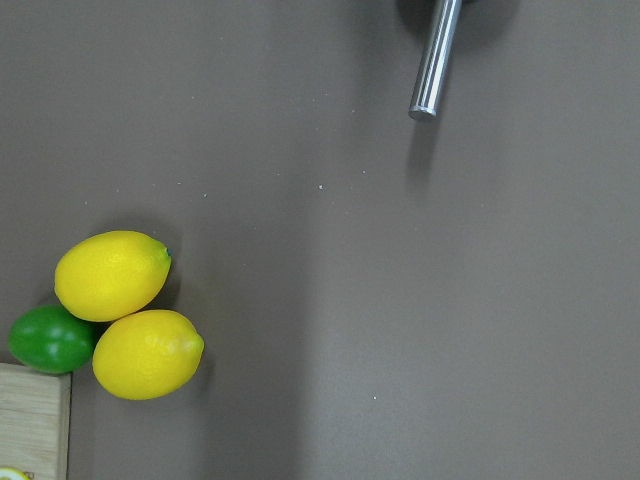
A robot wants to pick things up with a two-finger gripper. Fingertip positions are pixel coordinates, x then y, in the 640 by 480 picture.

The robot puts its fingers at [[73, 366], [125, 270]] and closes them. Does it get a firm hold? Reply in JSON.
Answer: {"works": false, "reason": "finger_hits_object"}

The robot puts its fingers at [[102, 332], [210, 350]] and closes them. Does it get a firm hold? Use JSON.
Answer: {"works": true}

